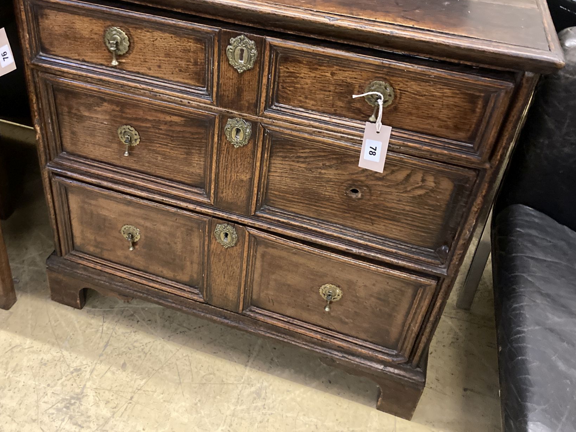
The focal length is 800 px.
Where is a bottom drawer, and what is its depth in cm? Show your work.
Position in the image: (258, 274)
Edges: (54, 209), (419, 322)
Size in the image = sqrt((419 - 54)^2 + (322 - 209)^2) = 382 px
Real size: about 69.0 cm
Depth = focal length * real size / size in the image = 800 * 69.0 / 382 = 144.5 cm
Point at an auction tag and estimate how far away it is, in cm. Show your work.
Position in the image: (374, 147)
Edges: (370, 169), (381, 125)
Size in the image = sqrt((381 - 370)^2 + (169 - 125)^2) = 45 px
Real size: about 6.9 cm
Depth = focal length * real size / size in the image = 800 * 6.9 / 45 = 122.7 cm
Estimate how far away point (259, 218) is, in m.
1.36
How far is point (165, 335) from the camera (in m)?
1.61
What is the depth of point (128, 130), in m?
1.35
